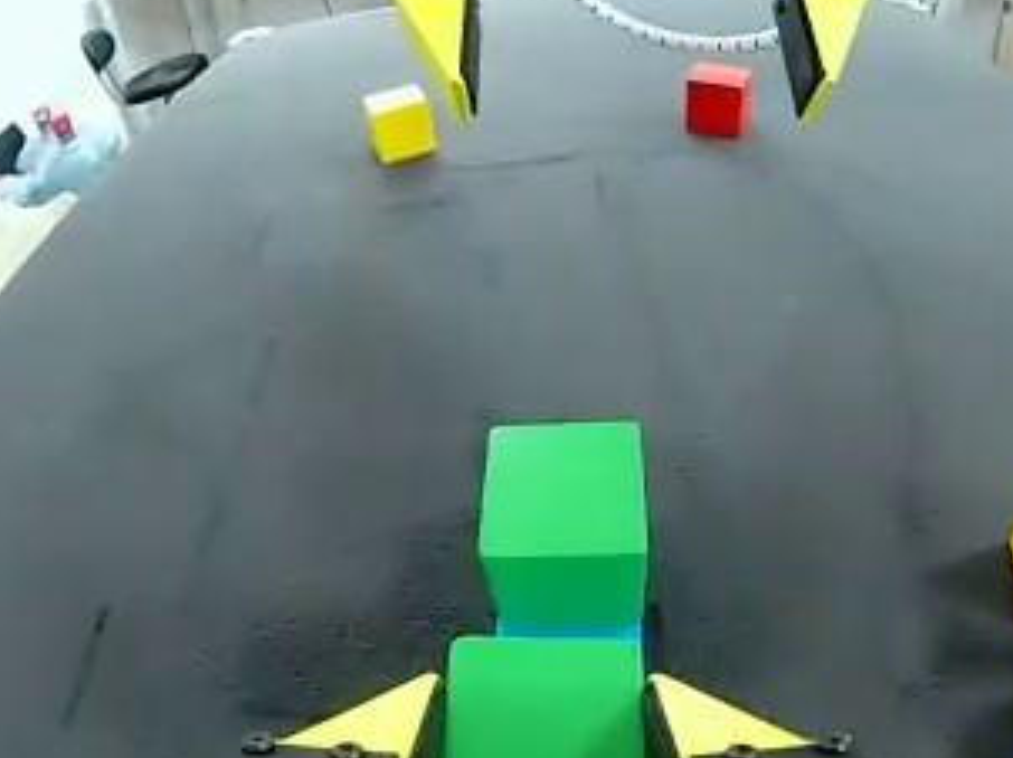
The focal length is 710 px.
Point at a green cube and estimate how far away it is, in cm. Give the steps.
Position in the image: (565, 534)
Endpoints: (481, 528), (645, 528)
Size in pixels = 645 - 481 = 164 px
True size: about 3.0 cm
Distance = focal length * true size / size in pixels = 710 * 3.0 / 164 = 13.0 cm
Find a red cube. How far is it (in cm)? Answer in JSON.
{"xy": [716, 85], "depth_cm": 32.8}
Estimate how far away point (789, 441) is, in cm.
21.1
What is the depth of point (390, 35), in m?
0.53
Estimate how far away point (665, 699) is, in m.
0.10
